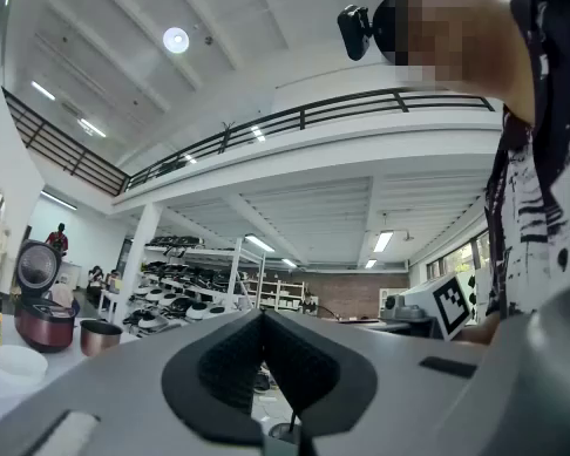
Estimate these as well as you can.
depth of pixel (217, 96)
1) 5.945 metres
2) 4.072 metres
2
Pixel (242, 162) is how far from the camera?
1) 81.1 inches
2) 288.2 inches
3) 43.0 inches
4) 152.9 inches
1
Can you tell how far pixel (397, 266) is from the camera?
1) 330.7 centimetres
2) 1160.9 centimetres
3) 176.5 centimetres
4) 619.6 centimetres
4
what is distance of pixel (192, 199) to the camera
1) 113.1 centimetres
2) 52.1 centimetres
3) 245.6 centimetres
3
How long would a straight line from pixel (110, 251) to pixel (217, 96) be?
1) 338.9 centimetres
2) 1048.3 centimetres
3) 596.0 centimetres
3
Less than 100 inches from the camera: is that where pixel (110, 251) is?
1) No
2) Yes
1
